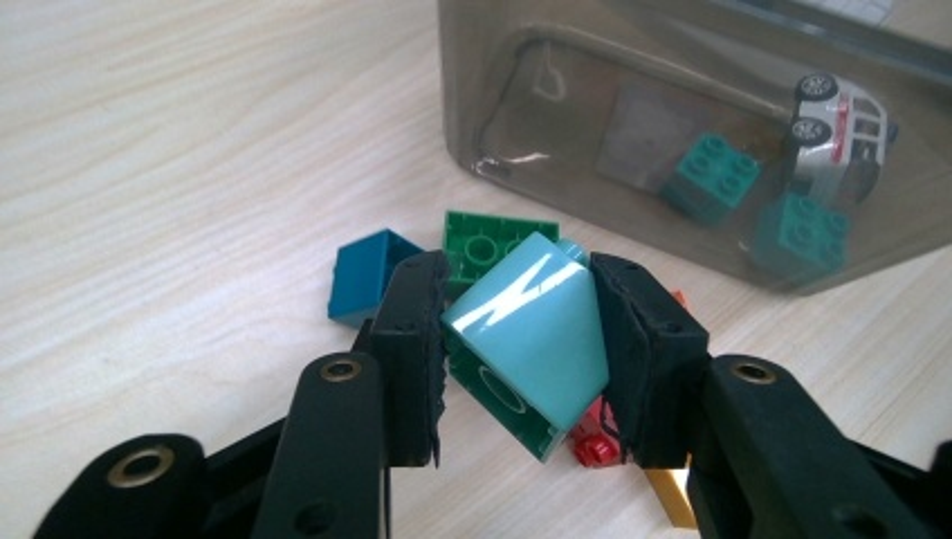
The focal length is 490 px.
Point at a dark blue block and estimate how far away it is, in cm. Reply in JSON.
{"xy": [367, 272], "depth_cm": 18.7}
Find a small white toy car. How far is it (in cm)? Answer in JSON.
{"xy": [843, 120], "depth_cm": 13.3}
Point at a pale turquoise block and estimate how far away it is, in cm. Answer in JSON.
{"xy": [528, 337], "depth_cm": 9.6}
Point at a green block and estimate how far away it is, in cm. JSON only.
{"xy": [483, 239], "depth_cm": 20.2}
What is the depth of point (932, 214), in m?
0.154
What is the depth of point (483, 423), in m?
0.193
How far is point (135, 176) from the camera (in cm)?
22.4
